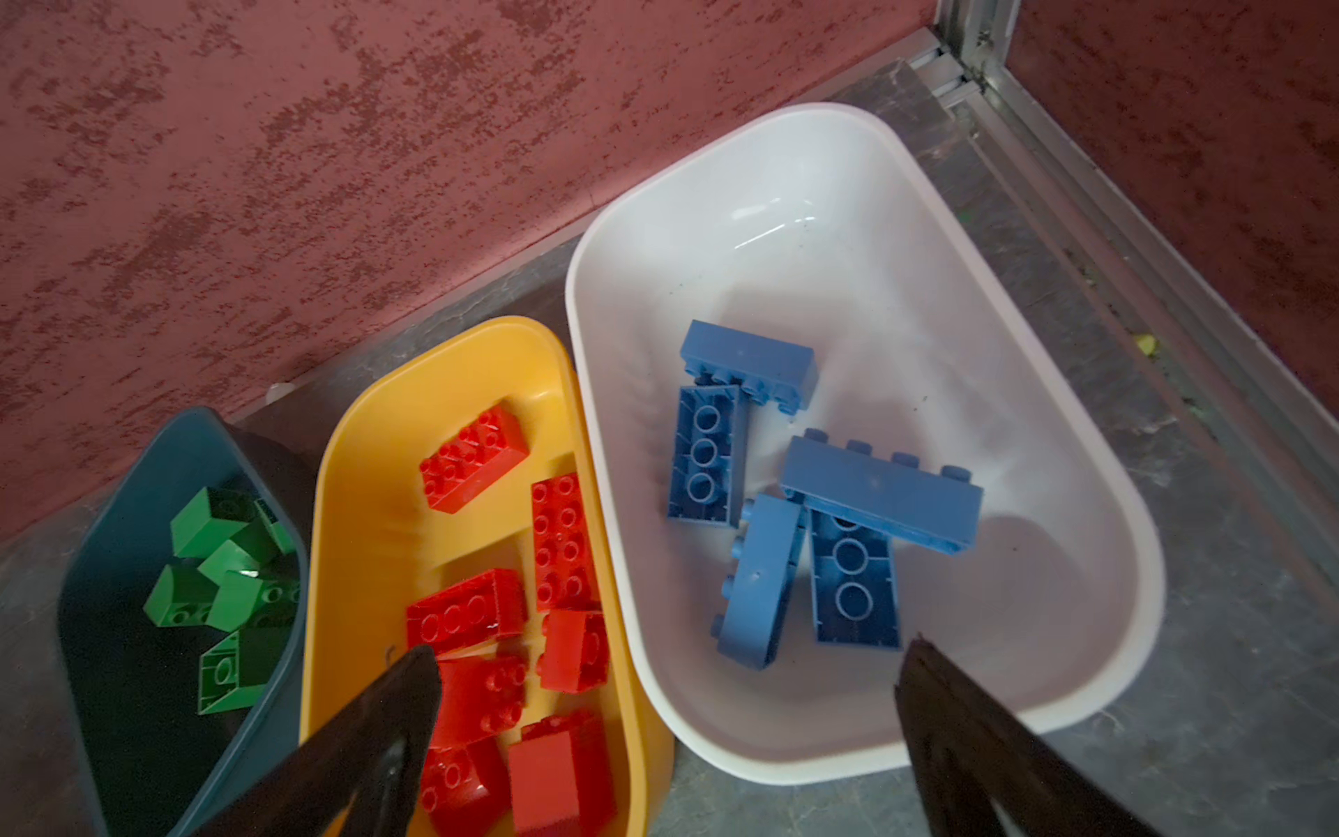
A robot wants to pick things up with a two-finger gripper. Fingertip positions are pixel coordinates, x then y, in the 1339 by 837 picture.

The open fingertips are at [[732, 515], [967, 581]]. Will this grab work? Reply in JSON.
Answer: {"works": true}

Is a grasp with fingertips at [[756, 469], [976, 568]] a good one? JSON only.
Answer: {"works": true}

